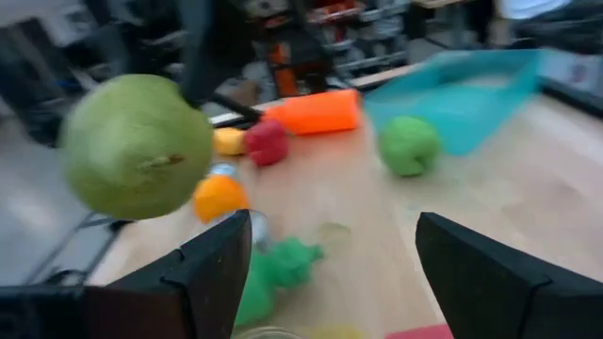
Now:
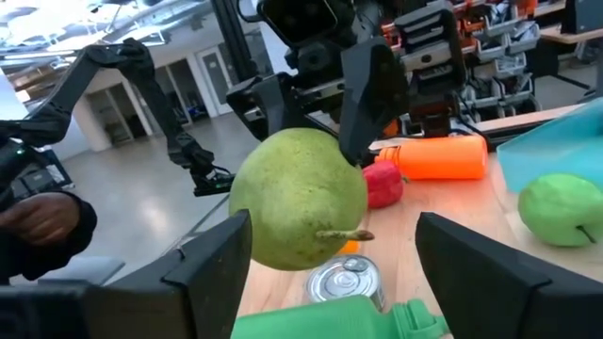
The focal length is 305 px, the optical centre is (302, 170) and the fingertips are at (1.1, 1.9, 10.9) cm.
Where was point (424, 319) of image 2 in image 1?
[297, 251]
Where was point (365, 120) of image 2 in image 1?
[208, 65]
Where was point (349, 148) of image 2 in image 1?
[189, 91]
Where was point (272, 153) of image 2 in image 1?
[100, 97]
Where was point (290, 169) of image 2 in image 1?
[117, 111]
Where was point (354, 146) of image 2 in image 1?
[196, 89]
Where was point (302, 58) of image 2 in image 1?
[144, 4]
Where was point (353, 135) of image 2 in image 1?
[194, 78]
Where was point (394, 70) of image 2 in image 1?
[234, 15]
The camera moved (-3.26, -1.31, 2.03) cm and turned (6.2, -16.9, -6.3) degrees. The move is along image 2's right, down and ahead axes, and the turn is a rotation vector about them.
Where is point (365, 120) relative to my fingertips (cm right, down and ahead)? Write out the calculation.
Same point in image 1: (208, 65)
Lens distortion: small
Without the rotation = (208, 65) rotated by (-6.2, 16.9, 6.3) degrees = (311, 100)
Disparity in x = 311 - 365 = -54 px
Pixels from centre = 311 - 302 = 9 px
Depth = (focal length * move right - pixels from centre * move ahead) / disparity = (305 * (-3.26) - 9 * 2.03) / (-54) = (-994.3 - 18.27) / (-54) = -1012.57 / (-54) = 18.8 cm
Right of the camera = (x - centre x) * depth / focal length = (365 - 302) * 18.8 / 305 = 3.9 cm
Down from the camera = (y - centre y) * depth / focal length = (120 - 170) * 18.8 / 305 = -3.1 cm
From the fingertips = (right, down, depth) - fingertips = (3.9, -3.1, 18.8) - (1.1, 1.9, 10.9) = (2.8, -5.0, 7.9) cm
Between the fingers? no
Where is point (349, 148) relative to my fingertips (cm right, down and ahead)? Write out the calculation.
Same point in image 1: (189, 91)
Lens distortion: small
Without the rotation = (189, 91) rotated by (-6.2, 16.9, 6.3) degrees = (292, 123)
Disparity in x = 292 - 349 = -57 px
Pixels from centre = 292 - 302 = -10 px
Depth = (focal length * move right - pixels from centre * move ahead) / disparity = (305 * (-3.26) - (-10) * 2.03) / (-57) = (-994.3 - (-20.3)) / (-57) = -974 / (-57) = 17.1 cm
Right of the camera = (x - centre x) * depth / focal length = (349 - 302) * 17.1 / 305 = 2.6 cm
Down from the camera = (y - centre y) * depth / focal length = (148 - 170) * 17.1 / 305 = -1.2 cm
From the fingertips = (right, down, depth) - fingertips = (2.6, -1.2, 17.1) - (1.1, 1.9, 10.9) = (1.5, -3.1, 6.2) cm
Between the fingers? no
